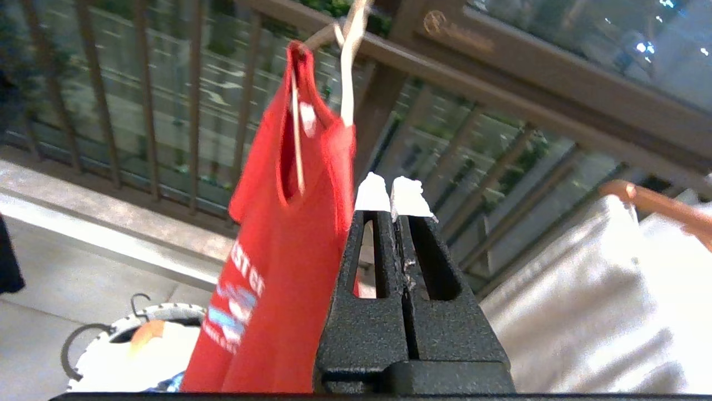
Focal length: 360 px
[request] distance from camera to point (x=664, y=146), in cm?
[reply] 76.2
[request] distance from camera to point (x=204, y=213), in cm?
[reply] 121.4
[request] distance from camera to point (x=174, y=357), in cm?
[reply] 86.5
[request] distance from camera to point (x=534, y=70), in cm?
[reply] 70.8
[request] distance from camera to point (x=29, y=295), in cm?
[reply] 109.2
